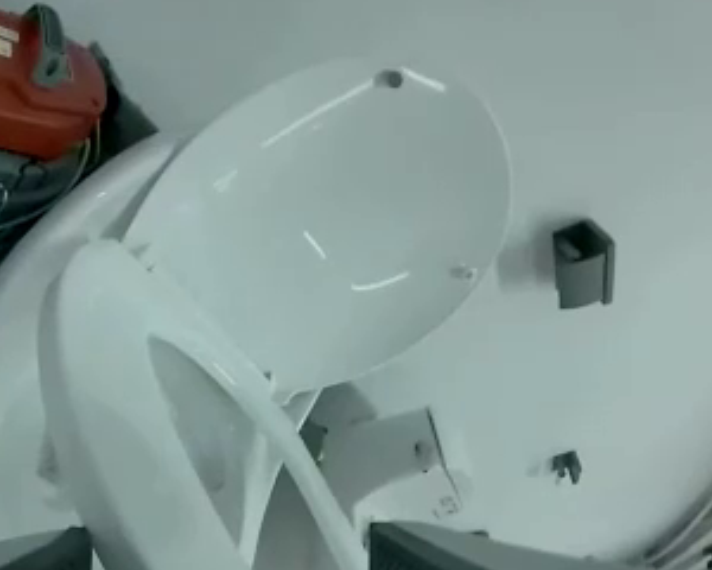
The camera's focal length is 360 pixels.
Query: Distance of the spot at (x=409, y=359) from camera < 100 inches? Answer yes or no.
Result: Yes.
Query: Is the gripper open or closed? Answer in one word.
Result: Open
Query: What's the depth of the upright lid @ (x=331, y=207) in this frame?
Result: About 15.7 inches from the camera.
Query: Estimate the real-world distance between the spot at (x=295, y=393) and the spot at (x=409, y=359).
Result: About 24.1 inches apart.
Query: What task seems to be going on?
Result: The robot seems to be working on a toilet, perhaps to clean it or move its seat.
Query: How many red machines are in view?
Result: There is one red machine in view.
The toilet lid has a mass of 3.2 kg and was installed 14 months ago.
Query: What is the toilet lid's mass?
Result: 3.2 kg
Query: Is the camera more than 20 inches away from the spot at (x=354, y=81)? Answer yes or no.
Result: No.
